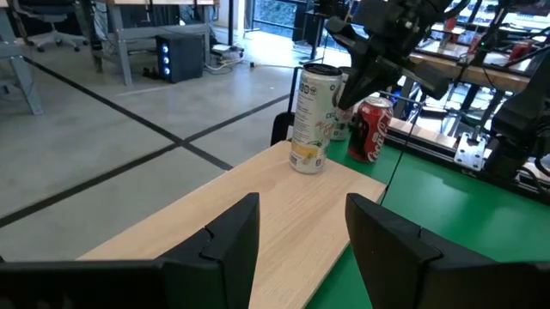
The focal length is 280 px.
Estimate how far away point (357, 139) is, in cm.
57.4
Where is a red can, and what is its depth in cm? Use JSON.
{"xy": [371, 129], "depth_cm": 54.8}
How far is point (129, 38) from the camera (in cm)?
273.4
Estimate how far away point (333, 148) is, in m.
0.629
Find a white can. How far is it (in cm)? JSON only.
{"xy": [308, 120], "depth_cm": 41.3}
